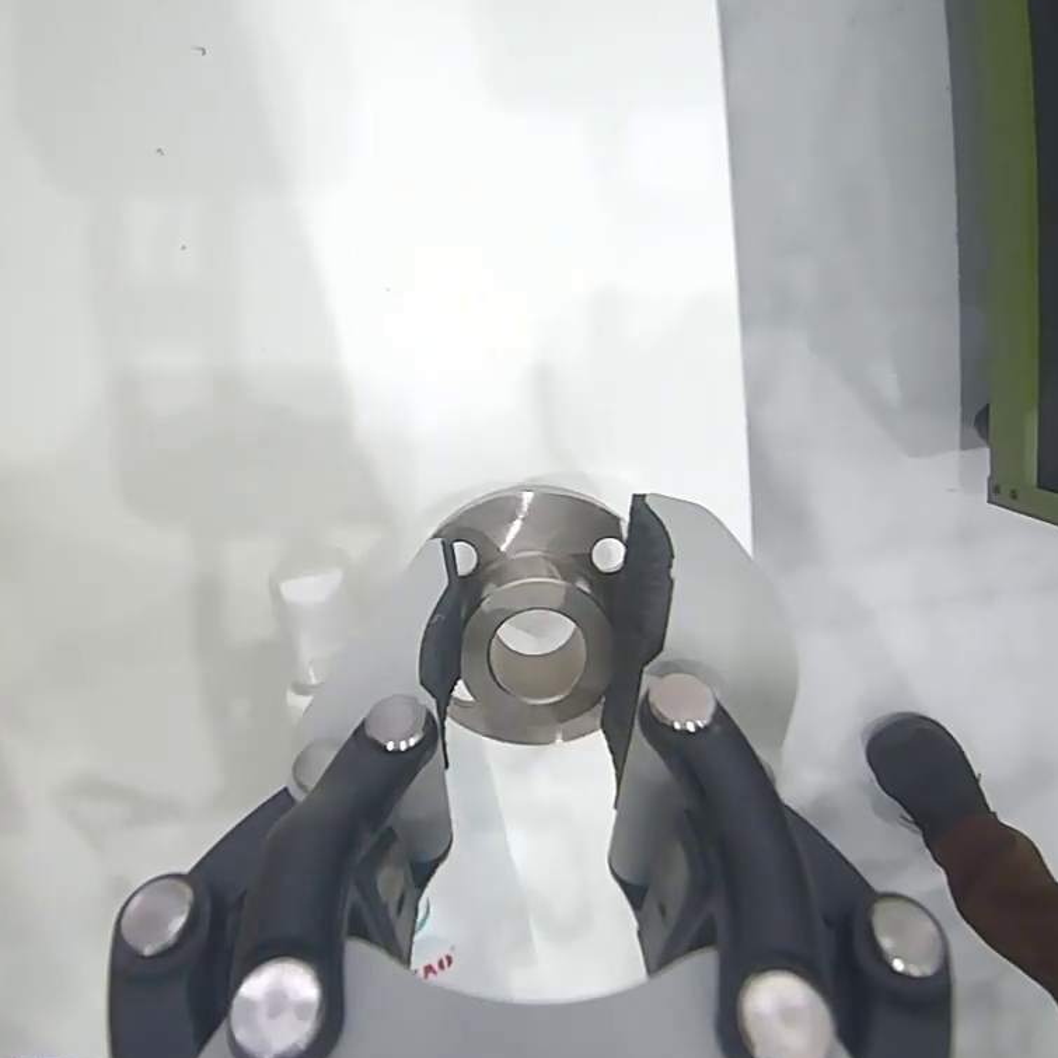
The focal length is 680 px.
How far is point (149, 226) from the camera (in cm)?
15.1
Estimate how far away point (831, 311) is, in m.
0.73
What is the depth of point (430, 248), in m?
0.15
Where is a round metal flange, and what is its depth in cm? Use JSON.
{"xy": [537, 677], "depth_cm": 12.8}
